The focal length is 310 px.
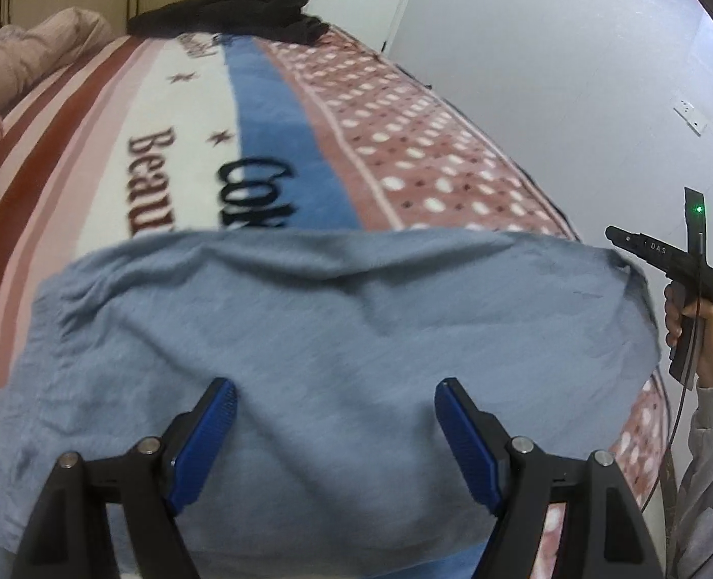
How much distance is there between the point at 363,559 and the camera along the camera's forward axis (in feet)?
0.34

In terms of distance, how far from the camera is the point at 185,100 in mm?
299

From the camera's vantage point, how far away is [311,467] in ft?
0.39

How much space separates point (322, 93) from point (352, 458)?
17.26 inches

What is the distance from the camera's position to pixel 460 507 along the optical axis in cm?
11.9

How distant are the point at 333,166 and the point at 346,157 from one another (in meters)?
0.02

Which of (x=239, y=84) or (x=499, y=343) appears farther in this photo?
(x=239, y=84)

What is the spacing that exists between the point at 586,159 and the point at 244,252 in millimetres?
1670

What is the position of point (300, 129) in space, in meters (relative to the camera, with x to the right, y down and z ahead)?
(-0.058, -0.173, 0.303)

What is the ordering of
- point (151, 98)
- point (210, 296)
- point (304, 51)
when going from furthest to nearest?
point (304, 51) > point (151, 98) > point (210, 296)

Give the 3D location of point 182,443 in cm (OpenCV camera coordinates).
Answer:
(-4.8, 4.3, 7.0)

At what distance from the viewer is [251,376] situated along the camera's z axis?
137 millimetres

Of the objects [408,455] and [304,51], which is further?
[304,51]

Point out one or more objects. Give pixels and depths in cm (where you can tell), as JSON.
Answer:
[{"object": "grey-blue pants", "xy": [318, 352], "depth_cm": 15.4}, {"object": "dark garment", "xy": [247, 6]}]

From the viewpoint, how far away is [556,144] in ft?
4.16

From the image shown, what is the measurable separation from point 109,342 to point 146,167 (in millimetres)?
180

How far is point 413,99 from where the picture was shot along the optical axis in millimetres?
455

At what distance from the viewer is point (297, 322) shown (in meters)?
0.16
